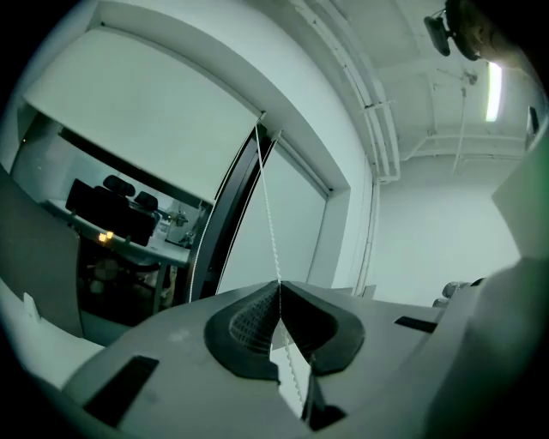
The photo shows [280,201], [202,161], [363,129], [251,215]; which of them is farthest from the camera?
[363,129]

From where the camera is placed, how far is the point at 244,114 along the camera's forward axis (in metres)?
0.522

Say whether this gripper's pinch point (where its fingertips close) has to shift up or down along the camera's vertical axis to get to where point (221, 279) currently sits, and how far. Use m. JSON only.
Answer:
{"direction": "down", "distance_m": 0.223}

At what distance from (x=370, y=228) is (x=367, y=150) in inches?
47.24

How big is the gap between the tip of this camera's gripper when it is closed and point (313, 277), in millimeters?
965

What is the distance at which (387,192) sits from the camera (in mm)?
1820

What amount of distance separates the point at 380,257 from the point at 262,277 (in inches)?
72.74

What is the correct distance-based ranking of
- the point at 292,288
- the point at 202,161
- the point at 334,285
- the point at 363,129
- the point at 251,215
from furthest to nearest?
1. the point at 363,129
2. the point at 334,285
3. the point at 251,215
4. the point at 202,161
5. the point at 292,288

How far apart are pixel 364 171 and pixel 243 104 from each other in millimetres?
1672

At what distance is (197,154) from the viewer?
0.416 m

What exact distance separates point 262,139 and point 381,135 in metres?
1.681

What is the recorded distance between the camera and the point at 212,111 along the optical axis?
425mm

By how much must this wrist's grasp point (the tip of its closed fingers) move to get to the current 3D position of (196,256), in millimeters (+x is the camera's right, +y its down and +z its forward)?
(-353, 112, 386)

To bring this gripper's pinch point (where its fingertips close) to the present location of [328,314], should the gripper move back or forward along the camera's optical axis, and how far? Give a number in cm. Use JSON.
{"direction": "back", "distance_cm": 5.4}

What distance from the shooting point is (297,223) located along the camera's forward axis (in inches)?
33.93

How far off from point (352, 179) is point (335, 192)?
8.80 inches

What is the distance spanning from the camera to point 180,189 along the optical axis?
396 mm

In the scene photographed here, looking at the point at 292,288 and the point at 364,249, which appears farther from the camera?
the point at 364,249

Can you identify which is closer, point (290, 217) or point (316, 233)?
point (290, 217)

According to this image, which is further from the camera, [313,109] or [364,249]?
[364,249]

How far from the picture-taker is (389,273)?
1417 millimetres

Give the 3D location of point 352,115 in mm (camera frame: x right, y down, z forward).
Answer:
(945, -1289, 1226)

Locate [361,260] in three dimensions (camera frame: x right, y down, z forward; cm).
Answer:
(114.3, 56.7, 153.4)

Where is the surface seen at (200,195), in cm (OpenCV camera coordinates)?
(-28.4, -8.3, 43.6)

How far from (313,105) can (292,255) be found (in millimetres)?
977

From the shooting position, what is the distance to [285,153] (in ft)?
2.546

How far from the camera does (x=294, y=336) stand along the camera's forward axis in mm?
83
